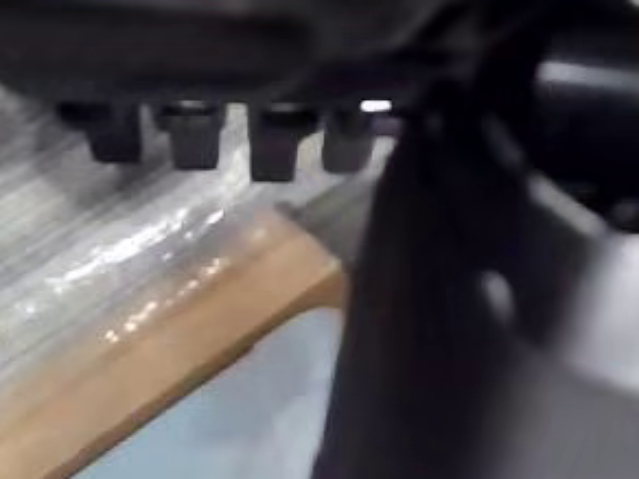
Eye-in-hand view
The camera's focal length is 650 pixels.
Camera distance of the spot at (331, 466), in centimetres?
7.6
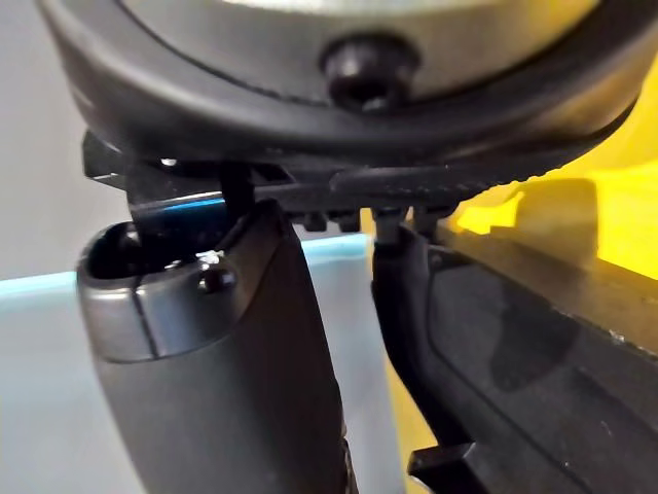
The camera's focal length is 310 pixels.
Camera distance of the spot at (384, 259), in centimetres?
12.2
